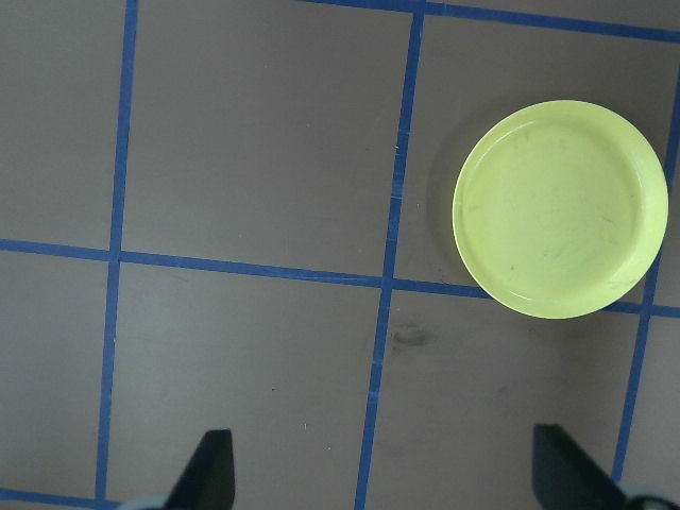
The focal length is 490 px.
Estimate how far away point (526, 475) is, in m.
0.461
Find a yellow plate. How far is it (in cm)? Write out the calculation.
Position in the image: (560, 197)
Edges: (560, 101), (560, 317)
Apparent size = 317 - 101 = 216 px
True size ≈ 18.5 cm
Depth = focal length * true size / apparent size = 490 * 18.5 / 216 = 42.0 cm
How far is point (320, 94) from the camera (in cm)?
42.3
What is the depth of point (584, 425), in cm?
45.6
